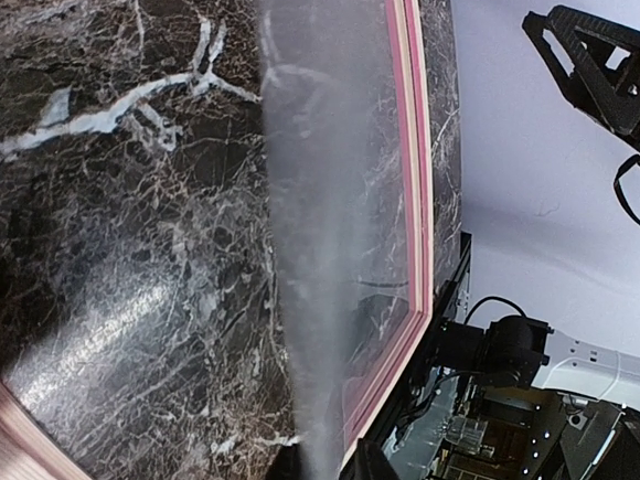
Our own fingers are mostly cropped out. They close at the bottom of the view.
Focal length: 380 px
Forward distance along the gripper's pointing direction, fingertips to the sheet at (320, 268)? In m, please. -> 0.136
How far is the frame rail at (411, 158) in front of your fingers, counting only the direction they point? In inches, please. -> 9.6
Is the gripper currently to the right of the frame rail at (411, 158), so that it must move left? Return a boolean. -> false
